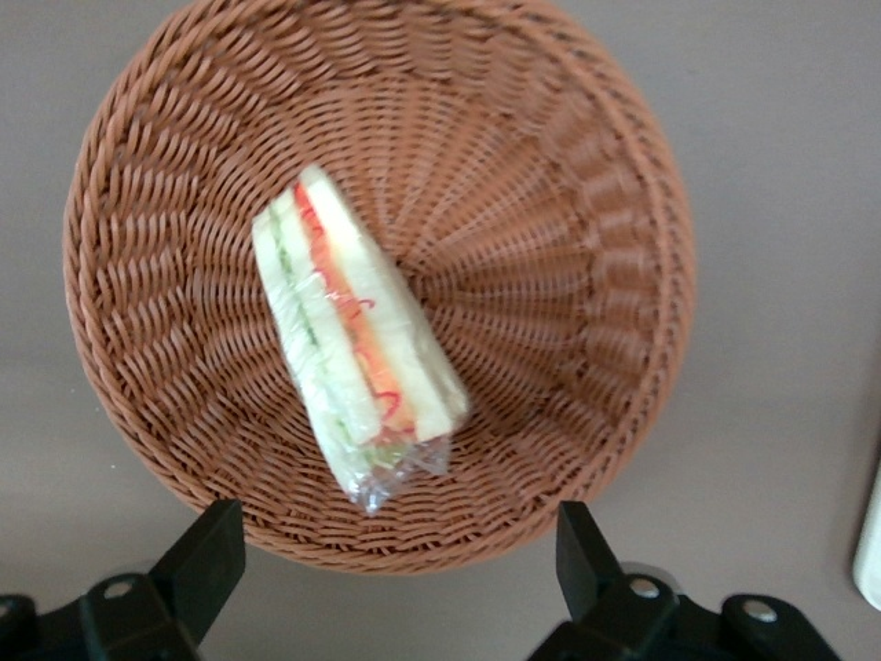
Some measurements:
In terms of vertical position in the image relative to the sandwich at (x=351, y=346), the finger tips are further down.
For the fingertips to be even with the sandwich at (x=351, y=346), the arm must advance 2.1 inches.
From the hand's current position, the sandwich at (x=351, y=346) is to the left.
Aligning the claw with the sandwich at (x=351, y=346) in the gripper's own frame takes 0.9 inches to the left and 1.6 inches up.
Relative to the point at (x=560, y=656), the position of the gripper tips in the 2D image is higher.
